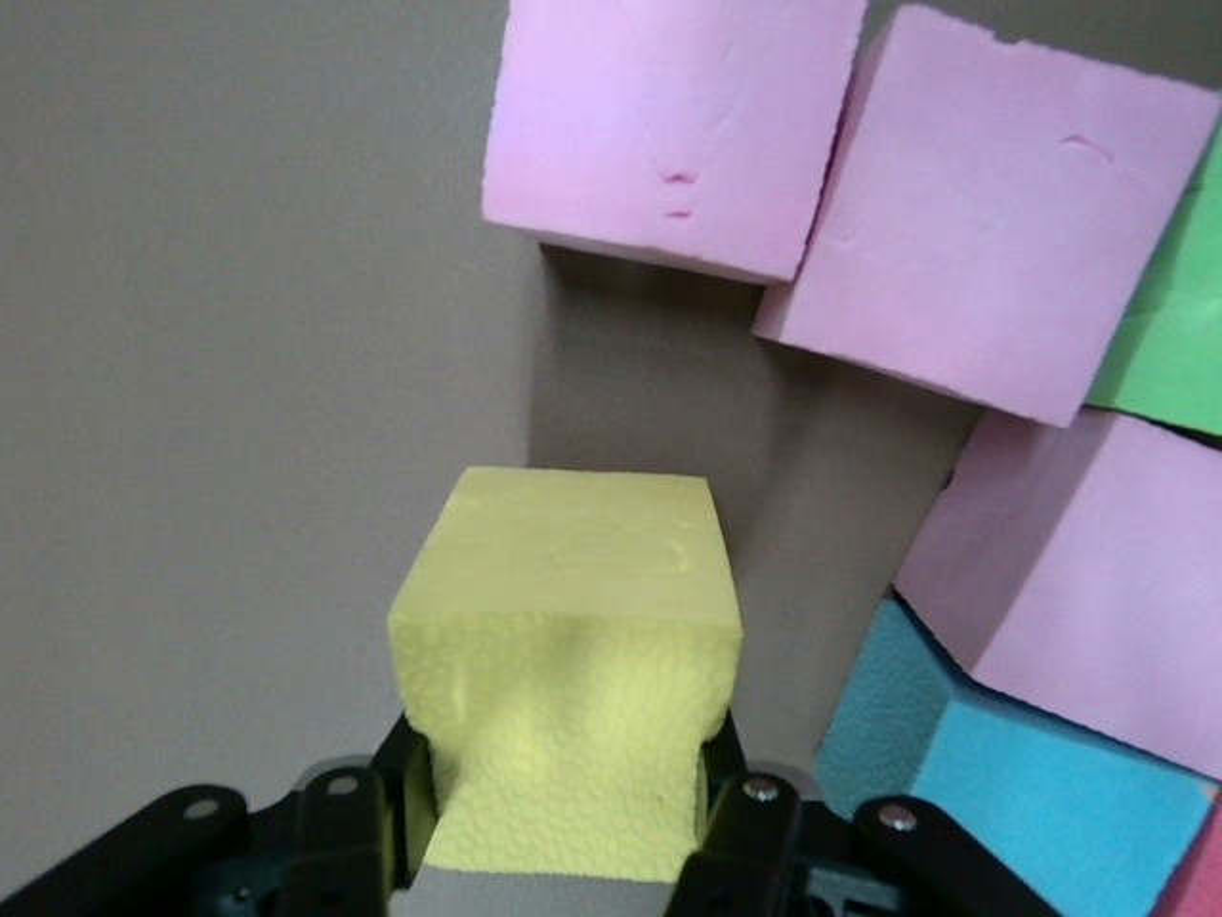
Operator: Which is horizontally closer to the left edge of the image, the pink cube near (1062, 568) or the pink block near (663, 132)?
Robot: the pink block
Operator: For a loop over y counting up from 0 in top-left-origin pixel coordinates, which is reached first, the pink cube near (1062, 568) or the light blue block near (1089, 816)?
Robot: the pink cube
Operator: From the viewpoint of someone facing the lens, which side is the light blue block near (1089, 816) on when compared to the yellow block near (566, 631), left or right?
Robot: left
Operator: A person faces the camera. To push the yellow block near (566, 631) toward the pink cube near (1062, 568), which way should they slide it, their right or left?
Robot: left
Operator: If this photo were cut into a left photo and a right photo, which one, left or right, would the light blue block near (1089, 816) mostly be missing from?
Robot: left
